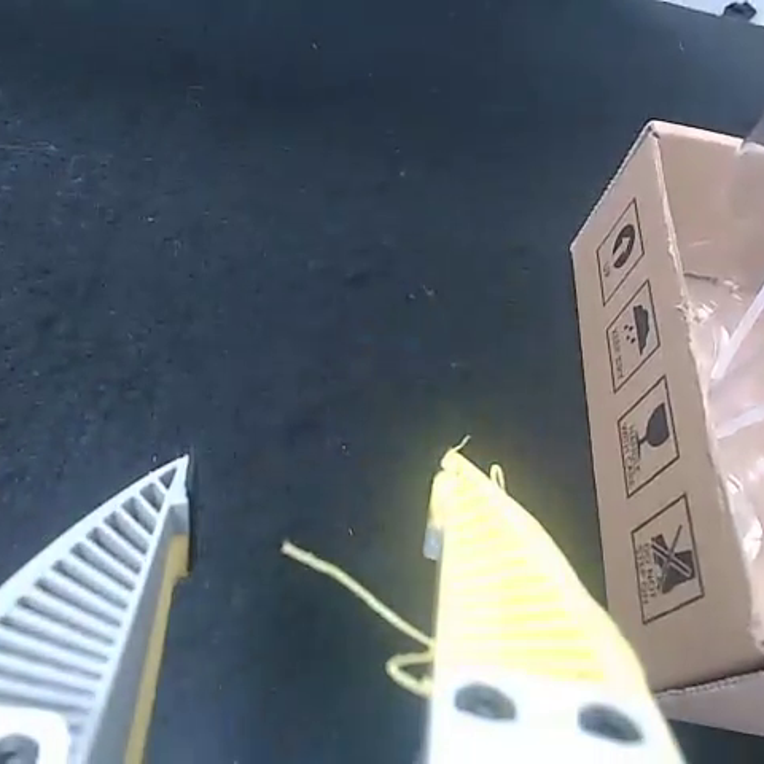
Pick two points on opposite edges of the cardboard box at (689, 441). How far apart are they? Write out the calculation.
Actual span ~ 15.1 cm
Edges: (689, 128), (689, 720)
Apparent span = 720 - 128 = 592 px
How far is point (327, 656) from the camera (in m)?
0.164
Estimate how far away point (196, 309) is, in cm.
21.7
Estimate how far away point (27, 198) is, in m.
0.235
